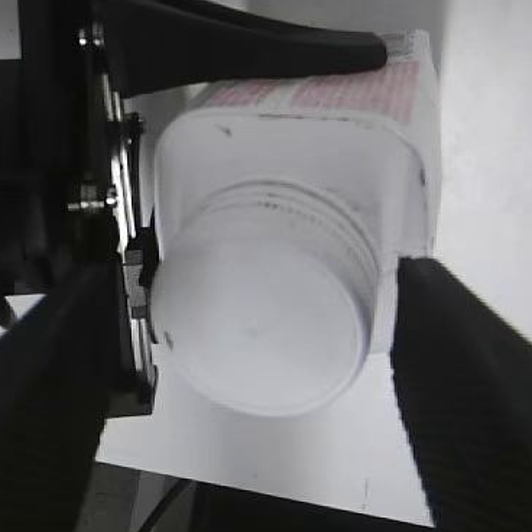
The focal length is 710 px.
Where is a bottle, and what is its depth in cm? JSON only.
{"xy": [297, 187], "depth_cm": 13.6}
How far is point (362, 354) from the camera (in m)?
0.123
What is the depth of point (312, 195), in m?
0.134
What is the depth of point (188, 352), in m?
0.131
